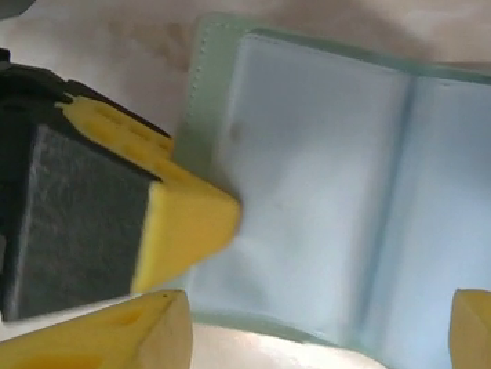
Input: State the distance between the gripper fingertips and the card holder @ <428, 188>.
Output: Around 9.4 centimeters to the card holder @ <428, 188>.
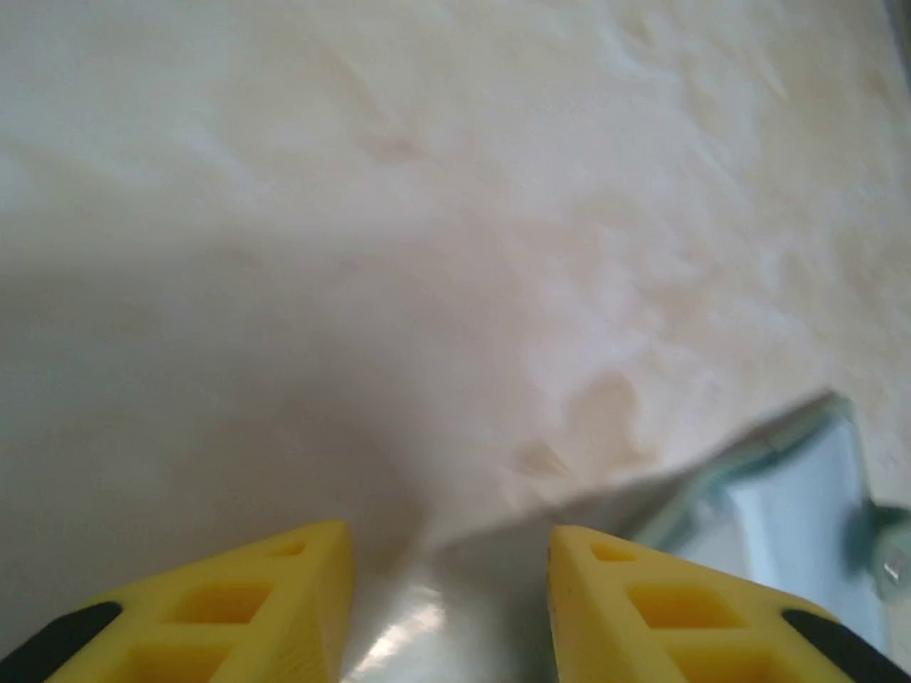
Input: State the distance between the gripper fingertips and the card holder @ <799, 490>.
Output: Around 13.0 centimeters to the card holder @ <799, 490>.
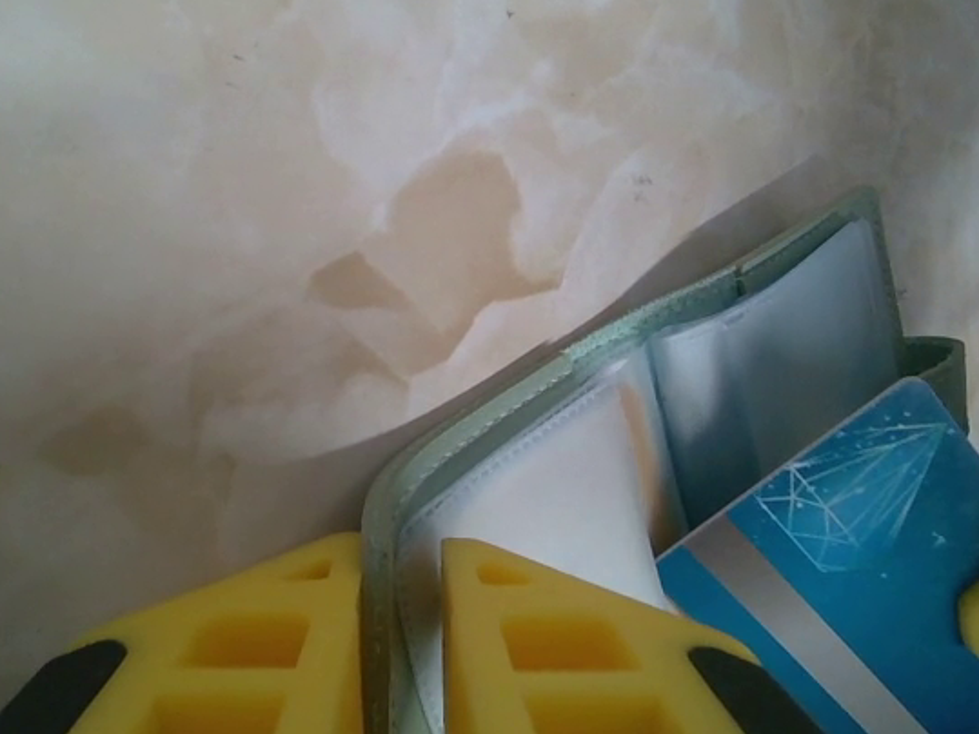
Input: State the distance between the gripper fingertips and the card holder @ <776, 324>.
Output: Around 9.9 centimeters to the card holder @ <776, 324>.
